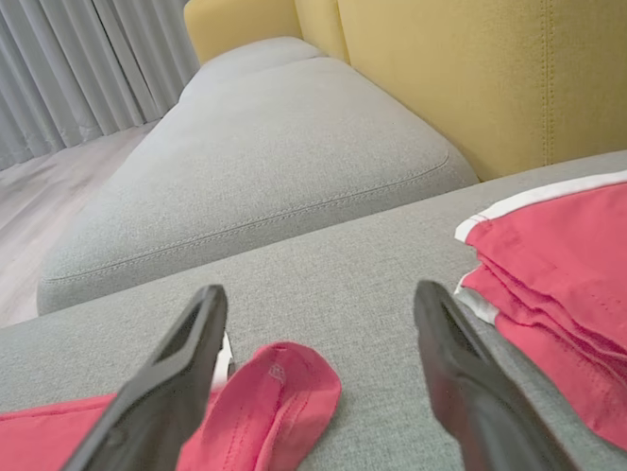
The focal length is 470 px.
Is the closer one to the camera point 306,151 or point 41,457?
point 41,457

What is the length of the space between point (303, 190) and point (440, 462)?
0.397m

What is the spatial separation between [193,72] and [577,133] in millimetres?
3307

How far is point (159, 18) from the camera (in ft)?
10.635

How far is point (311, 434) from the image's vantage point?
0.176 meters

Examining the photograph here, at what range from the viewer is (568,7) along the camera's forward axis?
0.433 m

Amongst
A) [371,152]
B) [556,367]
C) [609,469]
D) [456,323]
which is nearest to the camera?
[456,323]

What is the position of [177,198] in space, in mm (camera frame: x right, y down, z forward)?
(-166, -45, 574)

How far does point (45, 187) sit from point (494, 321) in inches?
109.32

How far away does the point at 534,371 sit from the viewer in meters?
0.185

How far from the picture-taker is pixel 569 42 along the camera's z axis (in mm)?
447

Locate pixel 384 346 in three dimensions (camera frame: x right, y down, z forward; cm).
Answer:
(3.4, 5.2, 21.6)

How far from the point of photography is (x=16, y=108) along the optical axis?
333.5 centimetres

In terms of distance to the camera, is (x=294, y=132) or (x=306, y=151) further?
(x=294, y=132)

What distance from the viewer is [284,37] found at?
2.435 meters

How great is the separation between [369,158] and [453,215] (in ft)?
0.744

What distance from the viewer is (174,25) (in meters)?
3.273

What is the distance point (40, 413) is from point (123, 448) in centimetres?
19.8

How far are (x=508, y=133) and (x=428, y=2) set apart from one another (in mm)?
258

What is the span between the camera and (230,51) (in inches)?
93.30

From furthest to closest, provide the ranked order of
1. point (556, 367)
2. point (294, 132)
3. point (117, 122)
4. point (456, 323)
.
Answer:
point (117, 122) → point (294, 132) → point (556, 367) → point (456, 323)

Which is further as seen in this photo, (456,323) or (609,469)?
(609,469)

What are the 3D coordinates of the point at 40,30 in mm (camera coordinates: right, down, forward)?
(-1844, -1379, 3173)
